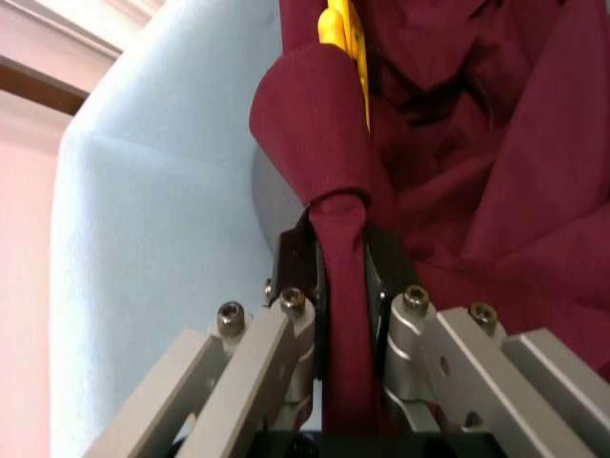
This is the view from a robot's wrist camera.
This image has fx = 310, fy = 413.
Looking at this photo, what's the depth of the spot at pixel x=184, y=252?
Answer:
It's roughly 53.2 centimeters from the lens.
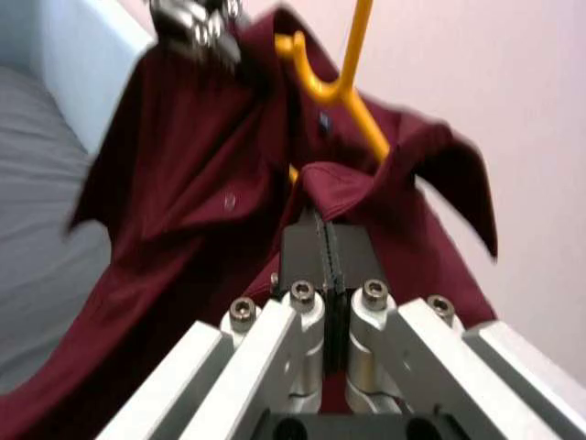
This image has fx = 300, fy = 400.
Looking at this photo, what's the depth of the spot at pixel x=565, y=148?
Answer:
It's roughly 52.3 centimeters from the lens.
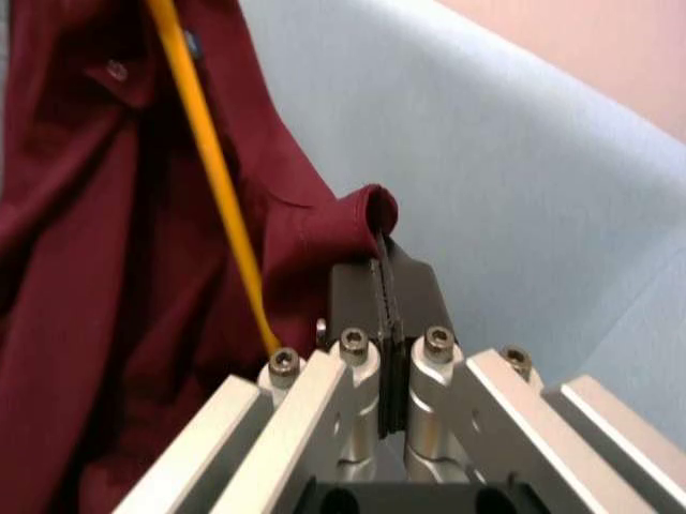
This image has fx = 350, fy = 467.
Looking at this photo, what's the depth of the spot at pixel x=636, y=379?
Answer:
It's roughly 35.9 centimeters from the lens.
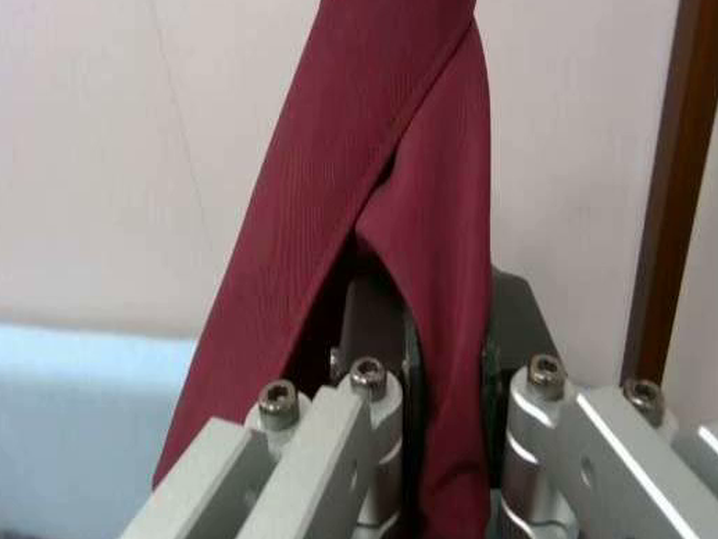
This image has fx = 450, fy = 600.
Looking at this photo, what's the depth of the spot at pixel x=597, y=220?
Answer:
It's roughly 60.1 centimeters from the lens.
